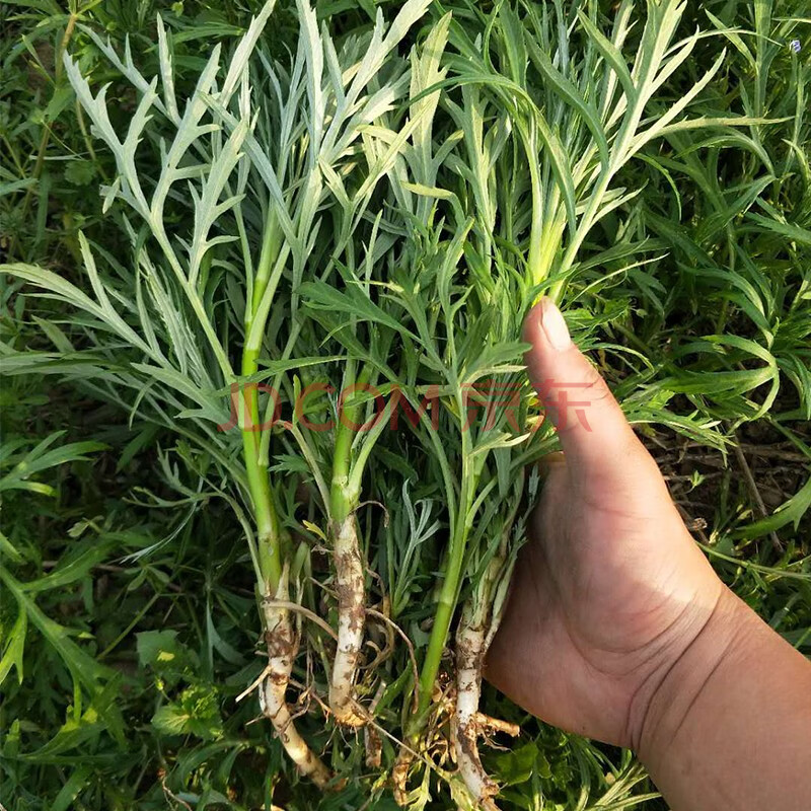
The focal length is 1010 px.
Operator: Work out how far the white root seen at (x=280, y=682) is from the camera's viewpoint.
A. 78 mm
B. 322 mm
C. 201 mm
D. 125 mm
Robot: B
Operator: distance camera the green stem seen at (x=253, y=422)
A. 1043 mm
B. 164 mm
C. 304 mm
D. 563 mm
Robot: C
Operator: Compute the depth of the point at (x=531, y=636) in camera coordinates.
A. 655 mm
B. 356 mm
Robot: B
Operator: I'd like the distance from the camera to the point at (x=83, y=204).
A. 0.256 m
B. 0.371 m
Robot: B
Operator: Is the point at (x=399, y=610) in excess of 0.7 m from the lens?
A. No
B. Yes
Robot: A
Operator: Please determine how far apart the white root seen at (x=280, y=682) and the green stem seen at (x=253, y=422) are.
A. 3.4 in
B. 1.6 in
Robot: A
